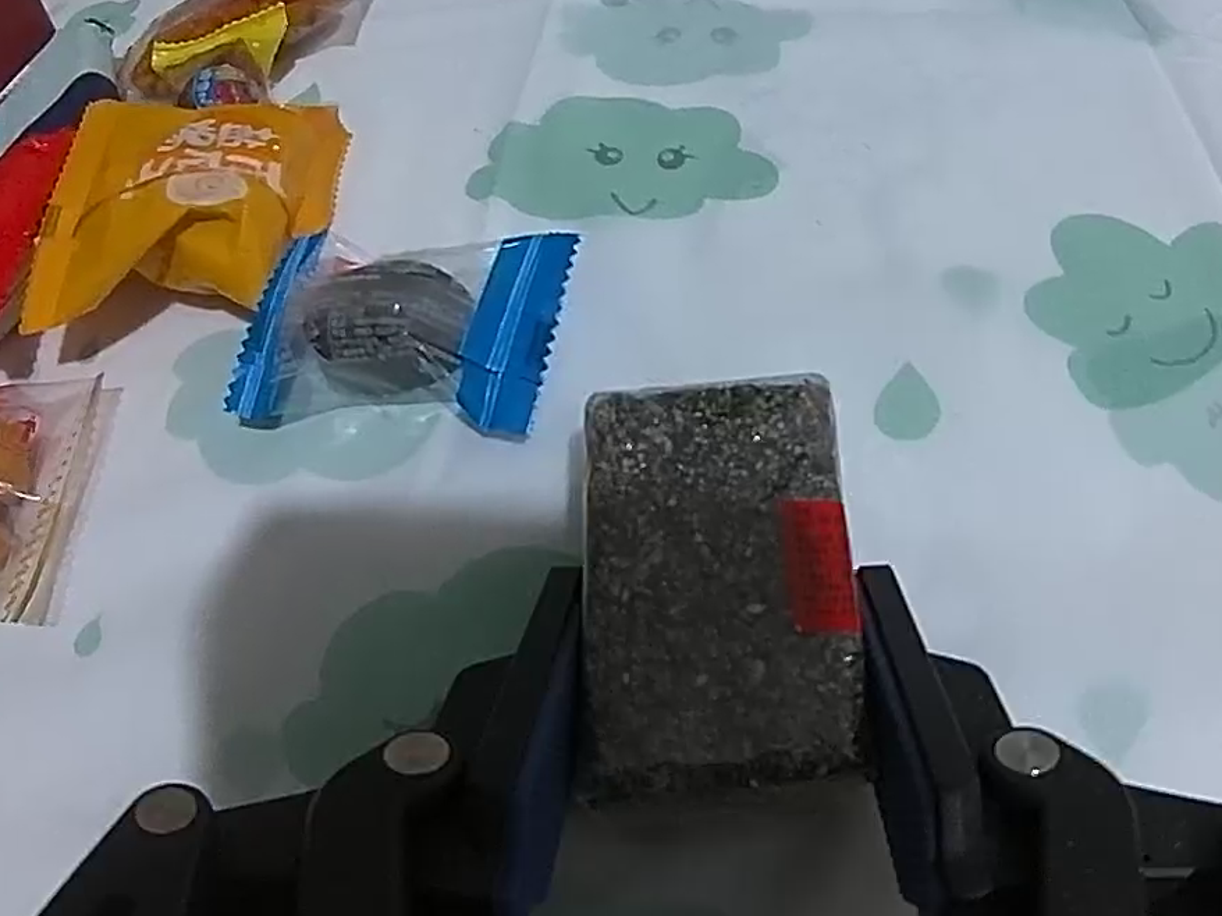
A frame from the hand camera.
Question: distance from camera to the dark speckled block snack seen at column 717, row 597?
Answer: 10.5 centimetres

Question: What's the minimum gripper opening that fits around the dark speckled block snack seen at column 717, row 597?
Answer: 3.4 centimetres

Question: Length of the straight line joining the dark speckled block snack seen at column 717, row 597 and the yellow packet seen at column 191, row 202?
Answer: 12.9 centimetres

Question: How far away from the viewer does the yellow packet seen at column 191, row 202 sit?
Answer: 14.7 centimetres

